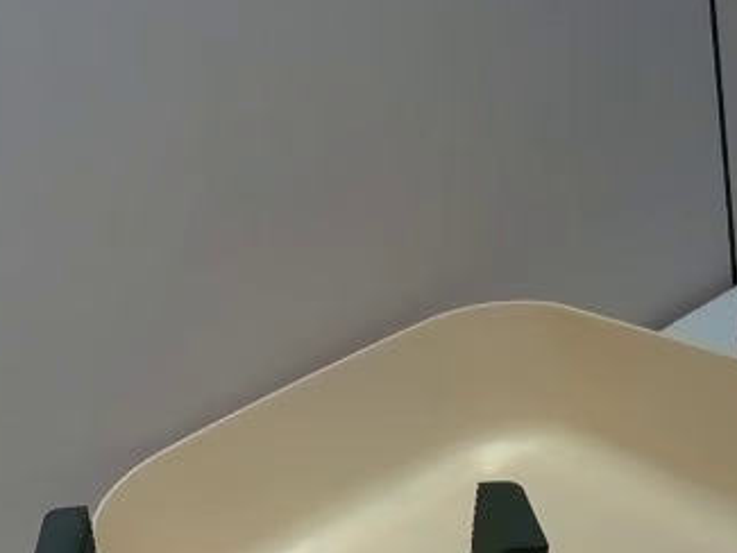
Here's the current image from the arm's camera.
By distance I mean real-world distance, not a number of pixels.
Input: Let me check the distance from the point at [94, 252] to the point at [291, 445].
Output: 124 millimetres
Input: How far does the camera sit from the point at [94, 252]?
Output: 350 millimetres
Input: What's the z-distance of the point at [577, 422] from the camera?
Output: 438 millimetres
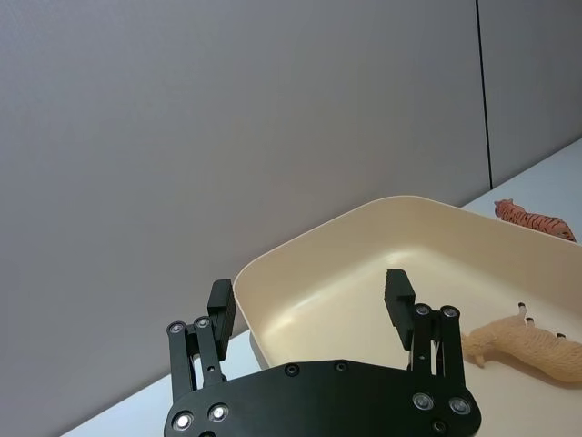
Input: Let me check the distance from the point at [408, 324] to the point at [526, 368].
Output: 201 millimetres
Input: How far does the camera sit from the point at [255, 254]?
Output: 396 millimetres
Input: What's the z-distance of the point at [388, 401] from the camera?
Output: 111 millimetres
